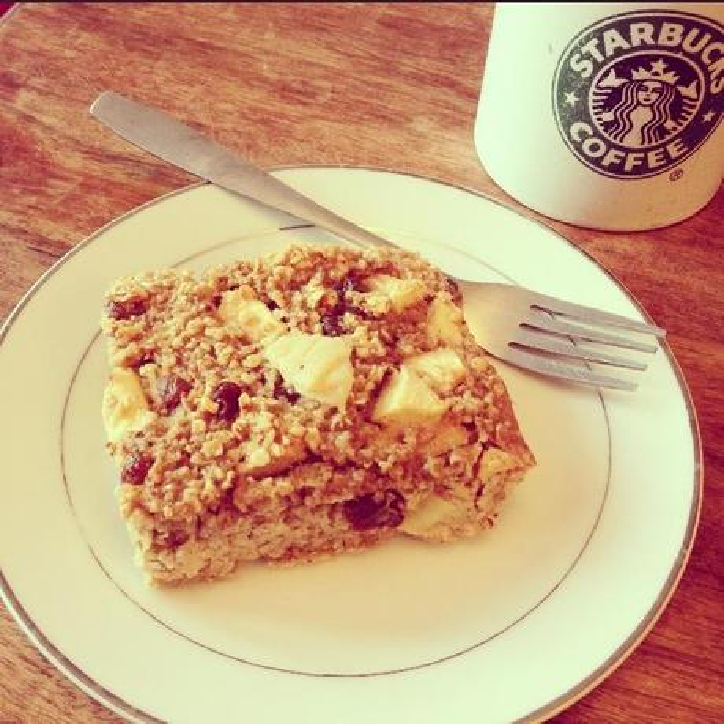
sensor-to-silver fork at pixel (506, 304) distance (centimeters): 37.8
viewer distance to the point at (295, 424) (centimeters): 32.5
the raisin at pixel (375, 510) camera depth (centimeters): 33.1
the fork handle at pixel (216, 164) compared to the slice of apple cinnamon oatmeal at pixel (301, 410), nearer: slice of apple cinnamon oatmeal
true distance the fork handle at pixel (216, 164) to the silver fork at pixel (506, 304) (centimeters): 9.9
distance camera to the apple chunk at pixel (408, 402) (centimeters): 33.0
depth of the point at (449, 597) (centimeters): 32.9
